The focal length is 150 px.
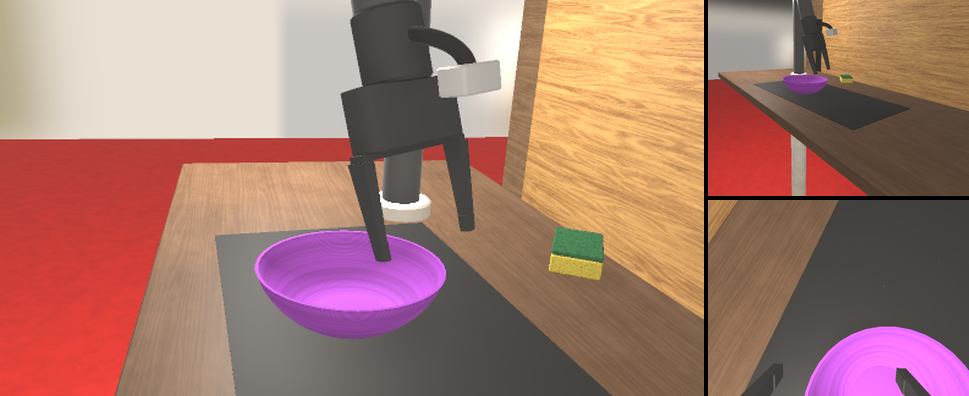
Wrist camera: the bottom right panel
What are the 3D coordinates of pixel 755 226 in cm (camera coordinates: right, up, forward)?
(-14.3, 12.4, 26.0)

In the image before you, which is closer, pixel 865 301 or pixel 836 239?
pixel 865 301

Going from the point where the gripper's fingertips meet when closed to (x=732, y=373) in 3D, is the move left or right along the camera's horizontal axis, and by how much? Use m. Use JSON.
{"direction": "left", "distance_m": 0.155}

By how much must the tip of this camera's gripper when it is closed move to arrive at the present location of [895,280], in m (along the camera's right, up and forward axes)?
(0.085, 0.091, 0.091)

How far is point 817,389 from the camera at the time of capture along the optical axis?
0.169 m

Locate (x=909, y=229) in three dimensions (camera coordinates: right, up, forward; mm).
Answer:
(111, 107, 236)

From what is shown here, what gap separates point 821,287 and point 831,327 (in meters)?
0.061

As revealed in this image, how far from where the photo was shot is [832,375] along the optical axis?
18.6cm

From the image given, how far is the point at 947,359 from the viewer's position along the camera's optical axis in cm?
15.9

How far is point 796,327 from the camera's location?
22.3cm

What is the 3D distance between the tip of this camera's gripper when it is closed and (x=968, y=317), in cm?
19.6

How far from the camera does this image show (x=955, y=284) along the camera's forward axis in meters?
0.216

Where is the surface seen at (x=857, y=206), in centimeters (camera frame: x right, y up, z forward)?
(3.2, 15.3, 25.0)

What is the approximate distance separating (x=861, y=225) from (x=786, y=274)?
0.143 meters

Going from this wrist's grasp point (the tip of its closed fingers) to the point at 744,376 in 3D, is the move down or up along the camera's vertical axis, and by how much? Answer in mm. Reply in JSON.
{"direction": "down", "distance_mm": 48}

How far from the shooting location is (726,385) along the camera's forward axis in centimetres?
21.7

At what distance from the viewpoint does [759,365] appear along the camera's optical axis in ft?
0.712

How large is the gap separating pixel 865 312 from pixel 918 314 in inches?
2.92

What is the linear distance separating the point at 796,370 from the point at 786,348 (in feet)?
0.110

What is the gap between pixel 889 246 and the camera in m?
0.233

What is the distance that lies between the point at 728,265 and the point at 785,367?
0.626ft

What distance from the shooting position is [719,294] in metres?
0.243

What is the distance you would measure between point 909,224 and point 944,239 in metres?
0.056
